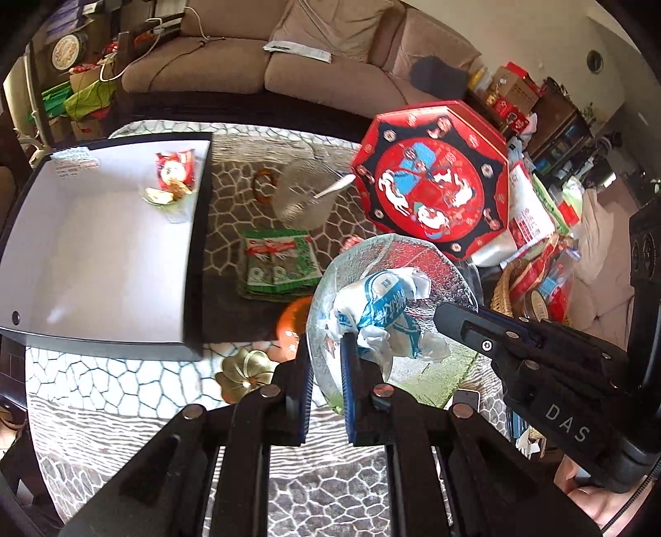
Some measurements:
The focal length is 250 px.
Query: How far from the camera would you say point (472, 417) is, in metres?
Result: 0.059 metres.
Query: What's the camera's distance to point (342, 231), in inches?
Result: 16.8 inches.
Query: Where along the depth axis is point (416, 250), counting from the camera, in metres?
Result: 0.127 metres.
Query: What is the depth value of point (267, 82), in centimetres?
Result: 72.8 centimetres.
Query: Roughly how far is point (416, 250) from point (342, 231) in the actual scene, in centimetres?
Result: 30.7 centimetres.
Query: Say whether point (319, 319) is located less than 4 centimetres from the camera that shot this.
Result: No.
